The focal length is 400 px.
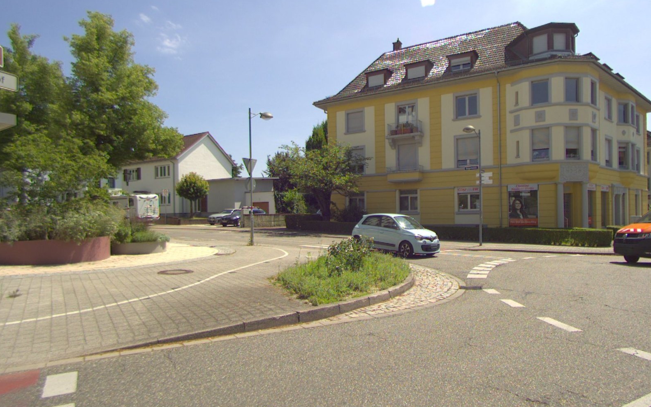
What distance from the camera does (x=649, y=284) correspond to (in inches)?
323

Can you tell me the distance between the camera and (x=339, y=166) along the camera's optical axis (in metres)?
32.3

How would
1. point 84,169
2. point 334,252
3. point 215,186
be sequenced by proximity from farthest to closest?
point 215,186 → point 84,169 → point 334,252

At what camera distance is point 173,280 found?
314 inches

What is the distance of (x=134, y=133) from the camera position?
937 inches

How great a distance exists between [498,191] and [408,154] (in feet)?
24.0

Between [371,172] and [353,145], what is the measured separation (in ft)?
9.25

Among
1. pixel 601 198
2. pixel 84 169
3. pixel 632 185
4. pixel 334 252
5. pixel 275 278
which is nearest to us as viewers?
pixel 275 278

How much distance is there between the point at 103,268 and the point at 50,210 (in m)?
3.55

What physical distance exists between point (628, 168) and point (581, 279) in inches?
1171

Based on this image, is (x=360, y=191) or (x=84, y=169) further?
(x=360, y=191)

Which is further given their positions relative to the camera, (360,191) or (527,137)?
(360,191)

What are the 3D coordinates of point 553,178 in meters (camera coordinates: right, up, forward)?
(14.59, 1.55, 25.34)

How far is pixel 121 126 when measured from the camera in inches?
987

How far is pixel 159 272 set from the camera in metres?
8.96

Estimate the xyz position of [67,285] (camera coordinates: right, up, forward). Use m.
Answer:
(-4.56, -1.40, 7.35)

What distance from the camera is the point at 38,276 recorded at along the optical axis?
27.1ft

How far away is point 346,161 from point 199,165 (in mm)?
24840

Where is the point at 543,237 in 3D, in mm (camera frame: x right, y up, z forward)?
(11523, -1714, 20925)

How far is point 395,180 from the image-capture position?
104 ft

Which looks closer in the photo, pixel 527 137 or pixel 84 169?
pixel 84 169

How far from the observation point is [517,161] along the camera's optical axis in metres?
26.5

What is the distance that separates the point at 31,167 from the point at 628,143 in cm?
3931
